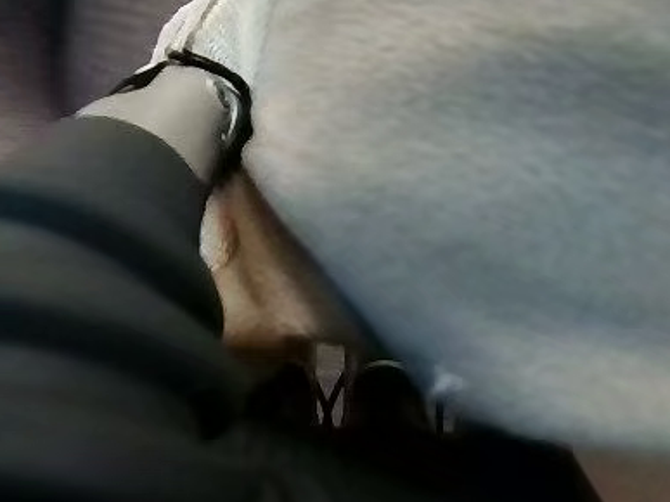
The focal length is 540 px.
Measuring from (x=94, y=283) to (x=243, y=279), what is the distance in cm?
5.6

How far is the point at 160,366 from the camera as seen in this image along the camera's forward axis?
5.4 cm

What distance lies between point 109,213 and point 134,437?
0.065ft

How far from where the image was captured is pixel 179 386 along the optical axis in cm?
5.6

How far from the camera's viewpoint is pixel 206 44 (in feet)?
0.31

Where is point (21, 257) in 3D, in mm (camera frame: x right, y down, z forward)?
(-28, 0, 48)

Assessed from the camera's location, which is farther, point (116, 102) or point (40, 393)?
point (116, 102)

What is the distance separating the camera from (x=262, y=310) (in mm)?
107

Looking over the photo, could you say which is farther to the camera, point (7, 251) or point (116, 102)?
point (116, 102)

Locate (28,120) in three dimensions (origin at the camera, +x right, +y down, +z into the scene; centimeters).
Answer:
(-26.1, -11.1, 44.2)

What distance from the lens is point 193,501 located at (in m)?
0.05

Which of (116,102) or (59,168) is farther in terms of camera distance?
(116,102)

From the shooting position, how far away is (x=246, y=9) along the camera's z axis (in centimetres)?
9.3

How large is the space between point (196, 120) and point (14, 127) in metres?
0.43

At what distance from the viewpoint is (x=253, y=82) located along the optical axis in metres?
0.09

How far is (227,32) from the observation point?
0.310ft

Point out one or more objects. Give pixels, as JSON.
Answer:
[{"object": "cushion", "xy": [577, 85]}]
